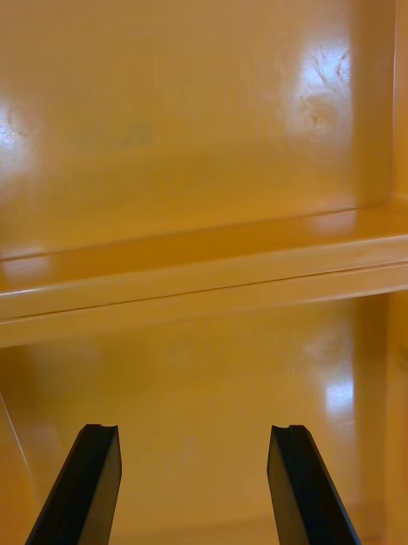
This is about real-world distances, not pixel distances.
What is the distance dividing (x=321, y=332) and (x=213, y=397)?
0.10m

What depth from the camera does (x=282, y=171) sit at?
0.22 metres

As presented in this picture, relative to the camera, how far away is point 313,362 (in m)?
0.26

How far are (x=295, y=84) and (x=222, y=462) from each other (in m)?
0.29

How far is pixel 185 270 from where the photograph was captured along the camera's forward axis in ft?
0.55

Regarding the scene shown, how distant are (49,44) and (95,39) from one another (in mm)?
27

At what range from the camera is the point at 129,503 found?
0.29 metres

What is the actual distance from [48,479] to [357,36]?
397 millimetres

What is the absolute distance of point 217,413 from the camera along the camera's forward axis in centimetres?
26.9

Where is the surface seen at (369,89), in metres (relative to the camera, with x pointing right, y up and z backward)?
(0.102, 0.113, -0.208)

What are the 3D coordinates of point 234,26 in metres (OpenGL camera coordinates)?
(0.018, 0.143, -0.194)

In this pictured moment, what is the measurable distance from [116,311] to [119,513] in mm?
233

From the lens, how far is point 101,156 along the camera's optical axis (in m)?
0.21

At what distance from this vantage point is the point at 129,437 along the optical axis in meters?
0.27

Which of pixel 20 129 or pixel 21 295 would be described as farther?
pixel 20 129

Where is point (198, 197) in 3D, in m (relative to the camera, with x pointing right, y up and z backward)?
(-0.004, 0.049, -0.220)

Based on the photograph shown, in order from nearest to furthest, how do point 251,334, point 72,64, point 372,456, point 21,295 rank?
point 21,295 → point 72,64 → point 251,334 → point 372,456

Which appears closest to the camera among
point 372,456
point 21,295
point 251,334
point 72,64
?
point 21,295

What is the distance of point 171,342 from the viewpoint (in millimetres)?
249

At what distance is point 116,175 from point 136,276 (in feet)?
0.27

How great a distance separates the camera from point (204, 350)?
0.25 metres

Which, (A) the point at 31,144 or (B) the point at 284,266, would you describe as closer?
(B) the point at 284,266

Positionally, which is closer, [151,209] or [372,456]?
[151,209]
